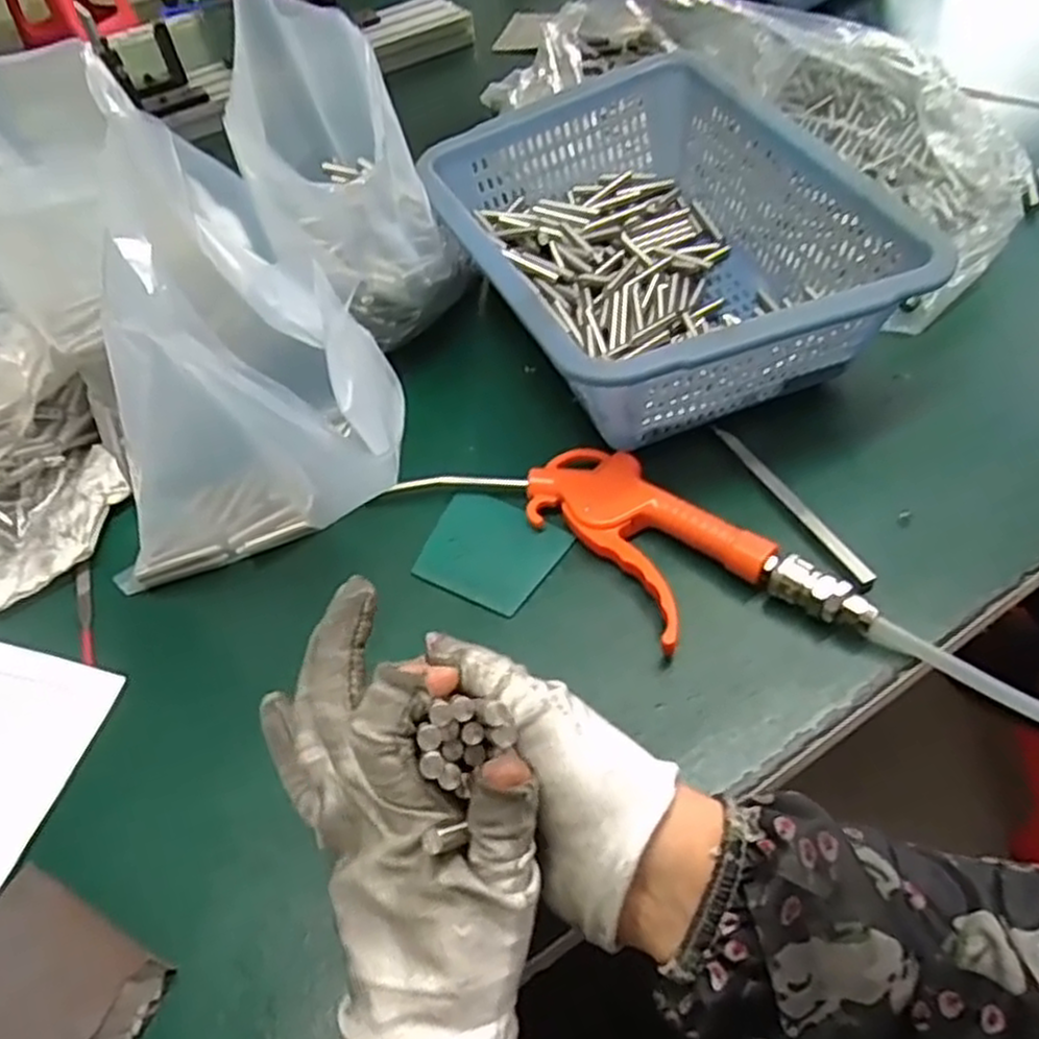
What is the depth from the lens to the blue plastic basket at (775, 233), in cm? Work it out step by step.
Opposite edges: (592, 77), (816, 383)
Physical span across the view ≈ 24.9 cm
Span in pixels = √((816 - 592)² + (383 - 77)²) = 379 px
Focal length ≈ 780 px
Distance = focal length · physical span / span in pixels = 780 · 24.9 / 379 = 51.2 cm
